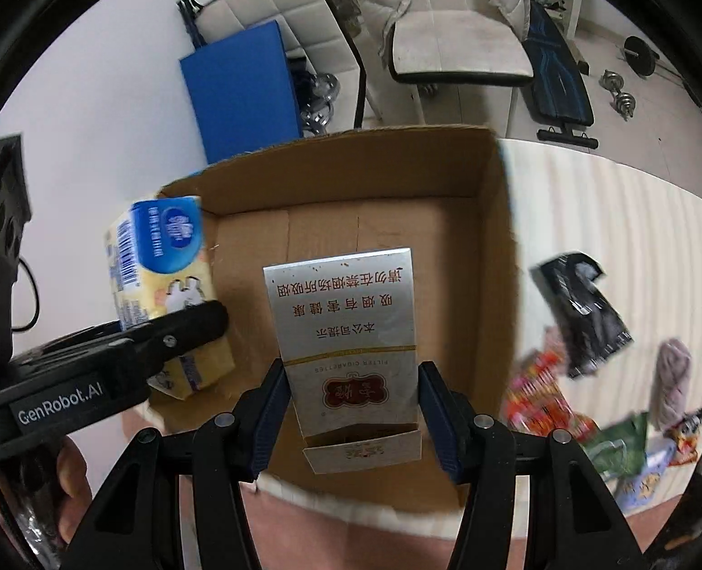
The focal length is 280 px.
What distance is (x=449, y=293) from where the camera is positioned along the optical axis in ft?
0.786

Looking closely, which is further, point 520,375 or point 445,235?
point 445,235

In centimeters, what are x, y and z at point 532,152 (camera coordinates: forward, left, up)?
(22.7, -19.2, 14.3)

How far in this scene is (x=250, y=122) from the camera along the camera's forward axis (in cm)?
60.9

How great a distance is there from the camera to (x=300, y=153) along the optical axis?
0.195 metres

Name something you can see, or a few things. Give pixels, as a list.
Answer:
- bench [604, 222]
- silver cigarette pack [351, 345]

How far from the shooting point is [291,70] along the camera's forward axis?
61.2 centimetres

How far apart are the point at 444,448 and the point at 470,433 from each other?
0.035ft

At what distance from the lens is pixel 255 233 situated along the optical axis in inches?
12.38

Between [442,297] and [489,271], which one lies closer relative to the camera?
[489,271]

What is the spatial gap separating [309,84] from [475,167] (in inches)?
28.50

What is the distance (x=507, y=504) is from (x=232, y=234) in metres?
0.359

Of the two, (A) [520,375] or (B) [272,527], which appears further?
(B) [272,527]

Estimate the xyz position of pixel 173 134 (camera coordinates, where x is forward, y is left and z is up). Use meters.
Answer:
(0.550, 0.468, 0.403)

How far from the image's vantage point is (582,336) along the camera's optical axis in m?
0.187

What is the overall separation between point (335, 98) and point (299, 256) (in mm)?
607

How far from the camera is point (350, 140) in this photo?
0.176 m

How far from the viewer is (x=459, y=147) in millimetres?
166
